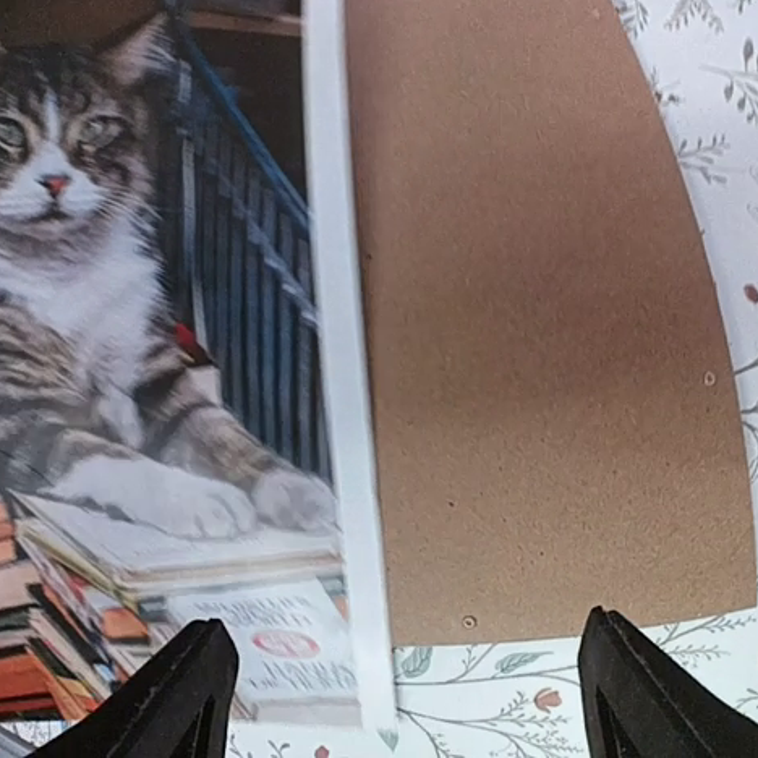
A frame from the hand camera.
Query: How far are the tips of the gripper jaws from the brown backing board @ (x=561, y=449)? Use centimetres. Format: JSON
Result: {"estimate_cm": 12.4}
